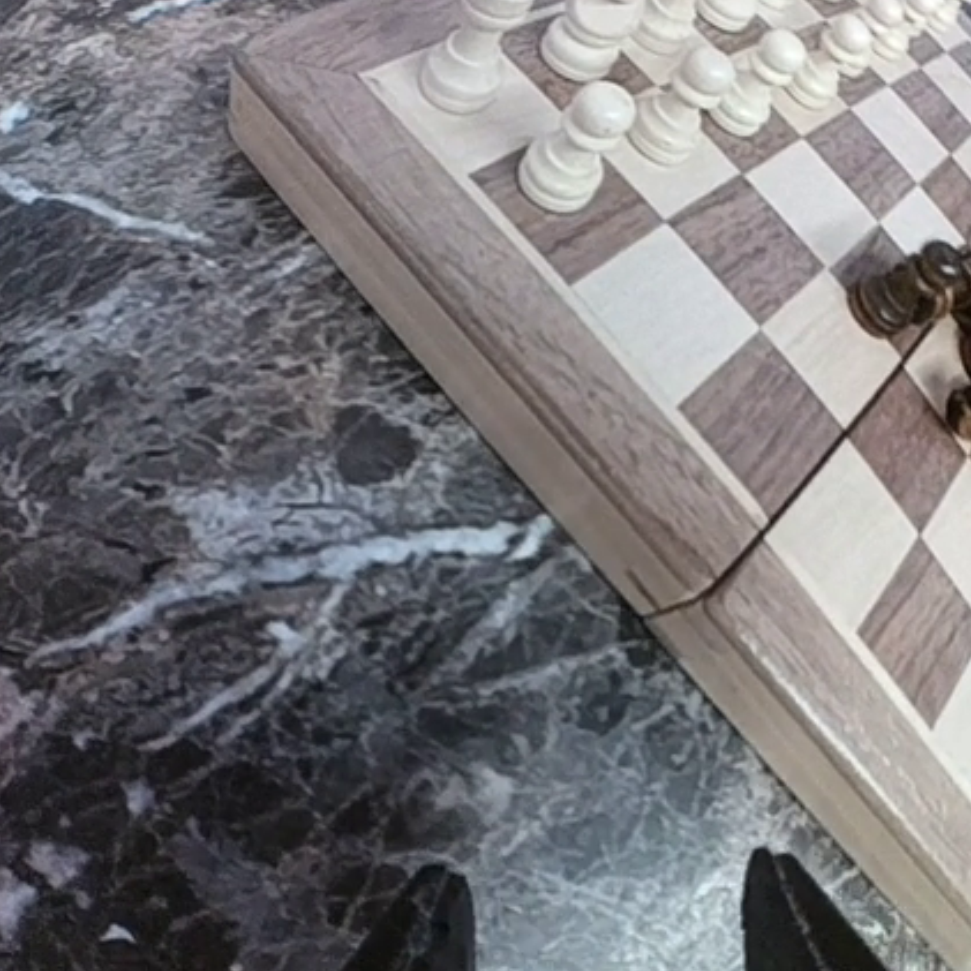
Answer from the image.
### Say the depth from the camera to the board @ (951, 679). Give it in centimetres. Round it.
~15cm

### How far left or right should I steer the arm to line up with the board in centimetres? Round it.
Right: 7cm

